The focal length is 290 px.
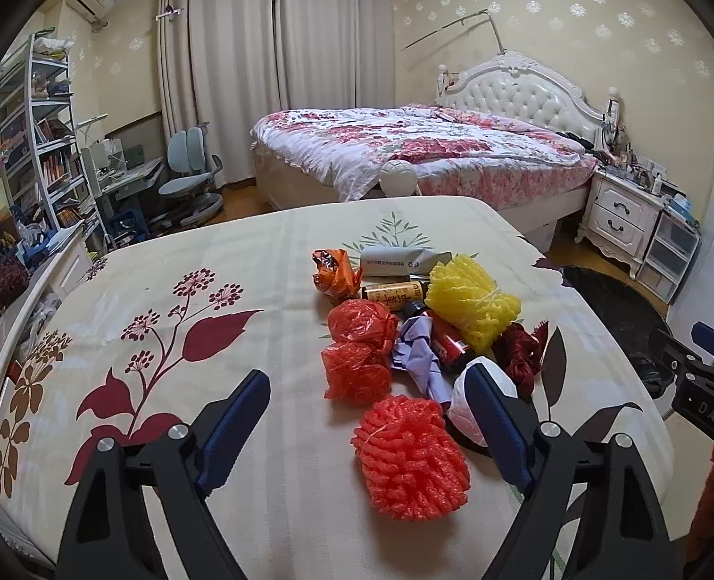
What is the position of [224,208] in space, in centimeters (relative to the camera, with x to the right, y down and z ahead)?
(-114.9, -70.5, 225.1)

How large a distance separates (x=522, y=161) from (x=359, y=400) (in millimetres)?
1150

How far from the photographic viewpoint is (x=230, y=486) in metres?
0.137

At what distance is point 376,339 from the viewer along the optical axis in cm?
18.8

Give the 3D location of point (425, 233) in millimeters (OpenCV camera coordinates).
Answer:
(89, -74, 368)

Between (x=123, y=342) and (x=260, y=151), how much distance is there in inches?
71.05

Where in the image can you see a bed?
(414, 160)

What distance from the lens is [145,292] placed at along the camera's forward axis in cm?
30.2

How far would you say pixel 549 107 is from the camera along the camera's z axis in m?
1.570

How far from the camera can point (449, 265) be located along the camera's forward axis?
0.684ft

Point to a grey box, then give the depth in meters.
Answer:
[400,259], 0.278 meters

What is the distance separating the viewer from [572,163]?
111.0 cm

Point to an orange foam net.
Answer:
(412, 457)

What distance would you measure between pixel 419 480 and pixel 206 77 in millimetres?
3019

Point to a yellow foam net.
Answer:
(473,301)

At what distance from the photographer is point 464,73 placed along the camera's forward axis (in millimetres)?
2112

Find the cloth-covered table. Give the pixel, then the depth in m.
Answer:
(174, 270), 0.338 m

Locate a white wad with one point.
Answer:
[461, 402]

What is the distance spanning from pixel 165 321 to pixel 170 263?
136 millimetres

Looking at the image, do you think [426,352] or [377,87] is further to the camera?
[377,87]

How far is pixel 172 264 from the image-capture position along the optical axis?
0.351 m

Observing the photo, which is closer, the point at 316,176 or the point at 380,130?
the point at 316,176

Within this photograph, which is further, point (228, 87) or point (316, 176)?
point (228, 87)
